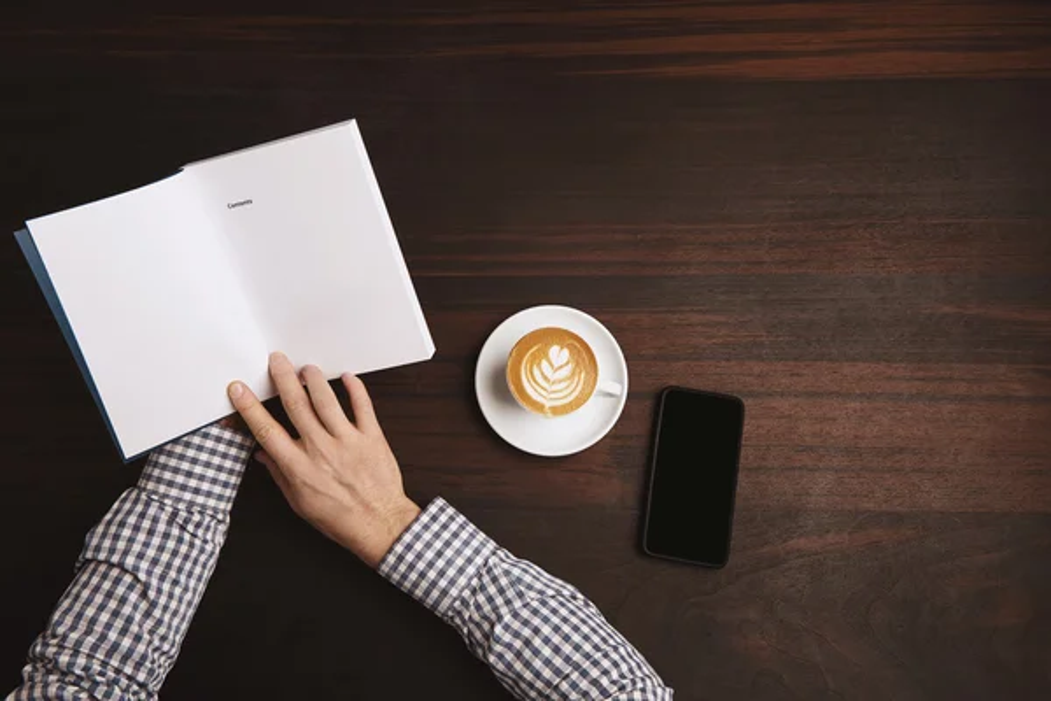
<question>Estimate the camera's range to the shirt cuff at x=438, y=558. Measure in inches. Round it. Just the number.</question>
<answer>35</answer>
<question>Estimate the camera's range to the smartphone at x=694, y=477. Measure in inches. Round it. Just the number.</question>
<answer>37</answer>
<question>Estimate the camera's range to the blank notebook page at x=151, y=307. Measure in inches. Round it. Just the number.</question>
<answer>33</answer>
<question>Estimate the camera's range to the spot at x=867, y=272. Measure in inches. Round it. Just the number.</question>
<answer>38</answer>
